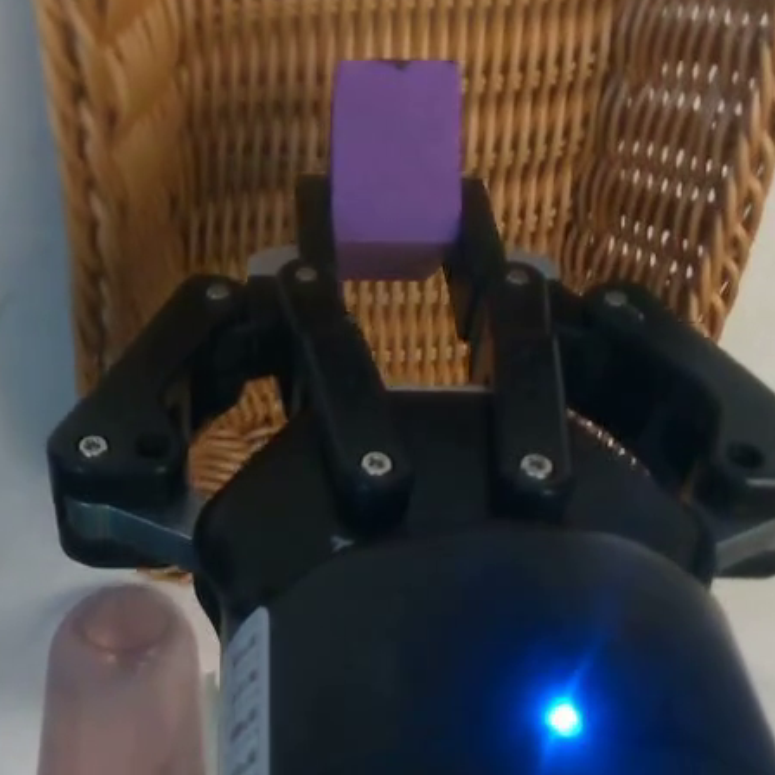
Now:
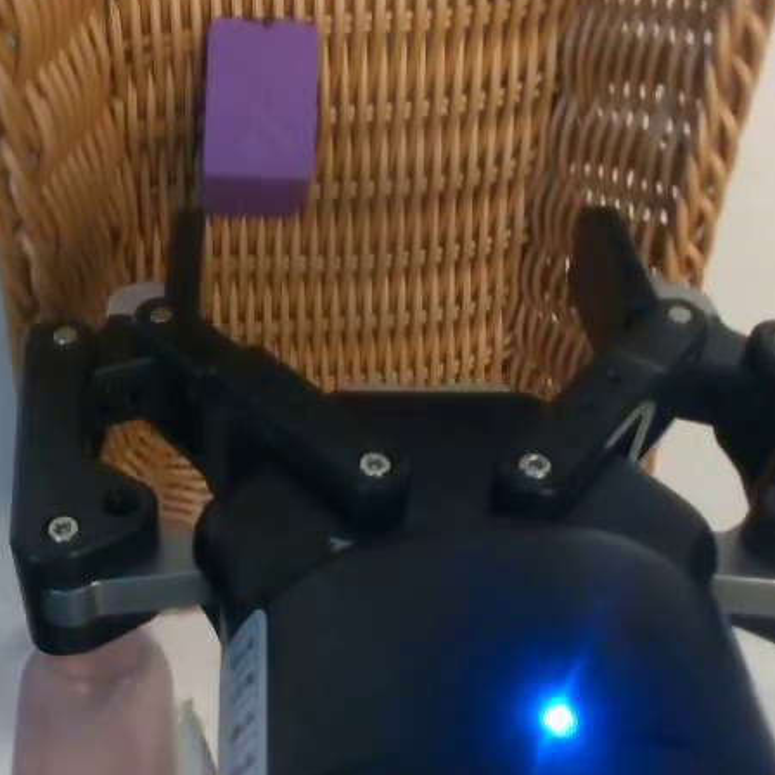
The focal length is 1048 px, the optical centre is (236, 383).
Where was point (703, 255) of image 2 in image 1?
[749, 233]
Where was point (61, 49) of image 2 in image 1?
[138, 15]
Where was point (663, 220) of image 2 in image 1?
[711, 199]
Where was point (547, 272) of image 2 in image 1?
[590, 251]
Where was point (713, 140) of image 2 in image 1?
[765, 120]
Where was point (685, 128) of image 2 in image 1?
[738, 108]
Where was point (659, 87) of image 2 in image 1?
[713, 67]
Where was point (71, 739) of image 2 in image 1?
[104, 704]
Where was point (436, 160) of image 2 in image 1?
[489, 137]
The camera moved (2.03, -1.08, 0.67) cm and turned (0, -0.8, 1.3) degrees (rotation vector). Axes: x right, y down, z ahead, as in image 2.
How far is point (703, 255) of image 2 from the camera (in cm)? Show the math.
Same point in image 1: (749, 233)
Lens distortion: small
Corrected for the turn = (749, 233) rotated by (0, 0.8, -1.3) degrees = (764, 220)
Shift in x = 764 − 703 = 61 px
Pixels from centre = 764 − 236 = 528 px
Depth = (focal length × move right − pixels from centre × move ahead) ÷ shift = (1048 × 2.03 − 528 × 0.67) ÷ 61 = (2127.44 − 353.76) ÷ 61 = 1773.68 ÷ 61 = 29.1 cm
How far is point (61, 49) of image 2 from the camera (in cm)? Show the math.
Same point in image 1: (138, 15)
Lens distortion: small
Corrected for the turn = (138, 15) rotated by (0, 0.8, -1.3) degrees = (144, 18)
Shift in x = 144 − 61 = 83 px
Pixels from centre = 144 − 236 = -92 px
Depth = (focal length × move right − pixels from centre × move ahead) ÷ shift = (1048 × 2.03 − (-92) × 0.67) ÷ 83 = (2127.44 − (-61.64)) ÷ 83 = 2189.08 ÷ 83 = 26.4 cm
